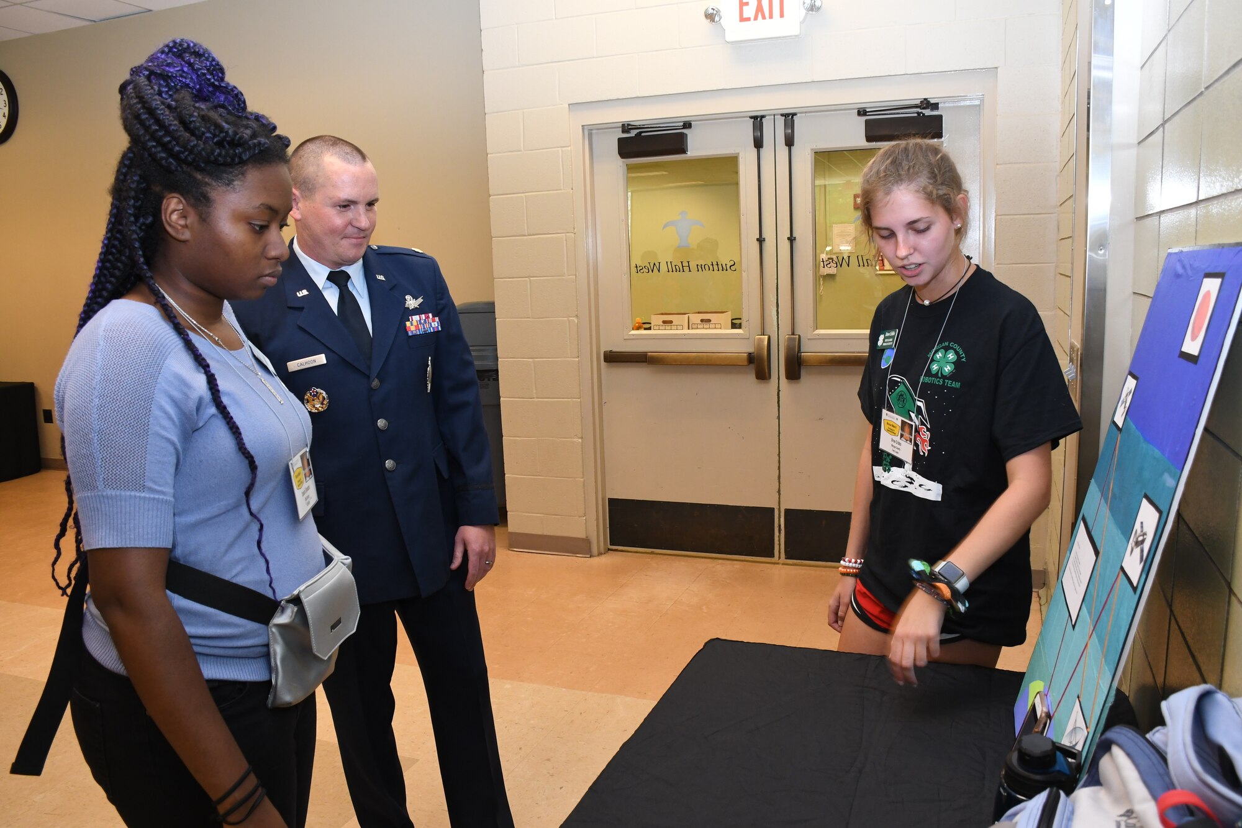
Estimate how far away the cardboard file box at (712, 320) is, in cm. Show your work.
Endpoints: (687, 320), (731, 320)
Real size ≈ 20.4 cm
Size in pixels = 731 − 687 = 44 px
Focal length ≈ 890 px
Distance = focal length × real size ÷ size in pixels = 890 × 20.4 ÷ 44 = 412.6 cm
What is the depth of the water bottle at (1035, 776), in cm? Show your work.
Endpoints: (994, 820), (1067, 751)
Real size ≈ 9.5 cm
Size in pixels = √((1067 − 994)² + (820 − 751)²) = 100 px
Distance = focal length × real size ÷ size in pixels = 890 × 9.5 ÷ 100 = 84.5 cm
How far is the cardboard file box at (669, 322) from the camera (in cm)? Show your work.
Endpoints: (650, 322), (688, 322)
Real size ≈ 17.9 cm
Size in pixels = 688 − 650 = 38 px
Distance = focal length × real size ÷ size in pixels = 890 × 17.9 ÷ 38 = 419.2 cm
